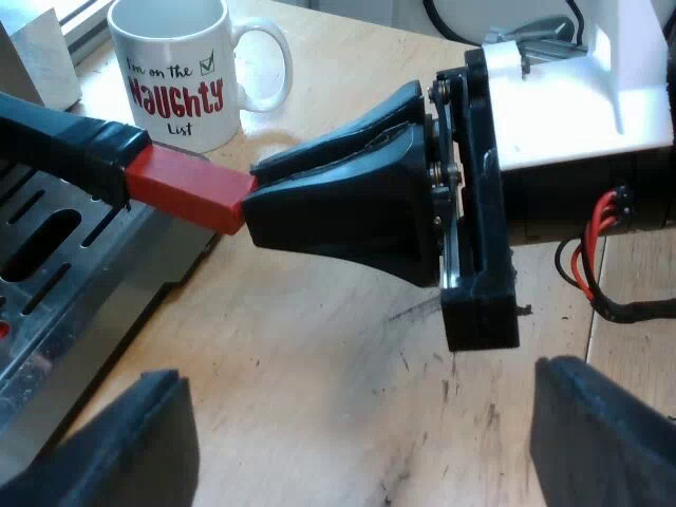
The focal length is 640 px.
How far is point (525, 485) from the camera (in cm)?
32.6
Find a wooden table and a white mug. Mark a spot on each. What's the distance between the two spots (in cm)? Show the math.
Wooden table: at (317, 349), depth ~ 37.5 cm
White mug: at (180, 74), depth ~ 43.5 cm
Offset in the image plane ~ 20.2 cm
Depth offset = 43.5 - 37.5 = 6.0 cm
Distance = sqrt(offset in the image plane**2 + depth offset**2) = sqrt(20.2**2 + 6.0**2) = 21.1 cm
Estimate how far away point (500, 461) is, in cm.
33.3
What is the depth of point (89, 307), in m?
0.324
